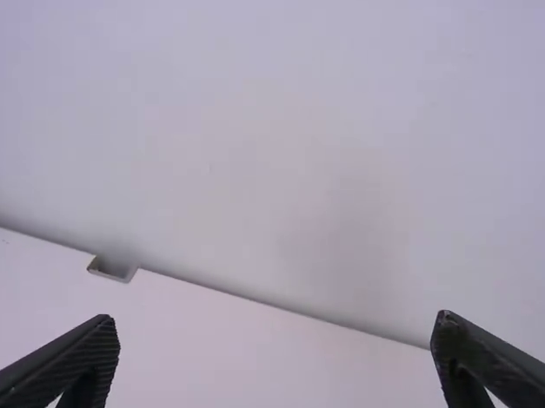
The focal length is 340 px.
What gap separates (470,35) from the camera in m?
0.286

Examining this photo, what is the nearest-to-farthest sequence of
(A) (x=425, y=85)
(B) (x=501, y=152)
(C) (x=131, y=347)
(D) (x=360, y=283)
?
(A) (x=425, y=85) → (B) (x=501, y=152) → (C) (x=131, y=347) → (D) (x=360, y=283)

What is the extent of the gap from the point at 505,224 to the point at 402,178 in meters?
0.135

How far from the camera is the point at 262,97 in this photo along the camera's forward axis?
13.71 inches

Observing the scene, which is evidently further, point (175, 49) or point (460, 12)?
point (175, 49)

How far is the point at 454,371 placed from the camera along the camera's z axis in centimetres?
8.3

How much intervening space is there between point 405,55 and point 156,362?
0.433 m

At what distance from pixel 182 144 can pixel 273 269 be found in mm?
217

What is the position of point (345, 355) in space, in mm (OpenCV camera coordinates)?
(104, 216, 480)

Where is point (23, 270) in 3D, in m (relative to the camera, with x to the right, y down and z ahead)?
(-0.344, 0.092, 0.465)

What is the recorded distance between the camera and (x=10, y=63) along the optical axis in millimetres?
374

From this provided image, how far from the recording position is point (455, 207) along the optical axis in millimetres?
384

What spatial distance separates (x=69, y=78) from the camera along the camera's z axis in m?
0.372

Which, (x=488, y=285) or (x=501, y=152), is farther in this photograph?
(x=488, y=285)

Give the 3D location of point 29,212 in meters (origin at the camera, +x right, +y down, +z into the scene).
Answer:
(-0.368, 0.013, 0.511)

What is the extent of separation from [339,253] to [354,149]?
152 mm

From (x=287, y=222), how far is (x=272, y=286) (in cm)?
12.6

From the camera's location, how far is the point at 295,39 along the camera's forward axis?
0.311m

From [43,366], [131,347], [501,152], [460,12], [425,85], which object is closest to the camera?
[43,366]

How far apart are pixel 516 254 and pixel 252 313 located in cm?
35.1

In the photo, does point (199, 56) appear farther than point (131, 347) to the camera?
No

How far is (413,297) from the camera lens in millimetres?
479

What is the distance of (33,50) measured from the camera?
0.360 meters
